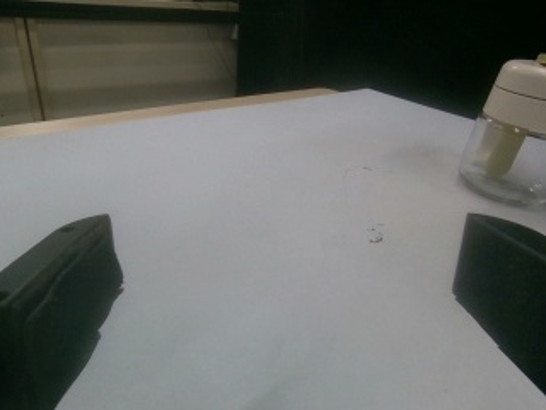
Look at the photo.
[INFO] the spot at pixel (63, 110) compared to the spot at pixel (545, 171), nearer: spot at pixel (545, 171)
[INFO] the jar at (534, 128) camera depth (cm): 31.7
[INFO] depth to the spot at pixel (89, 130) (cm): 38.0
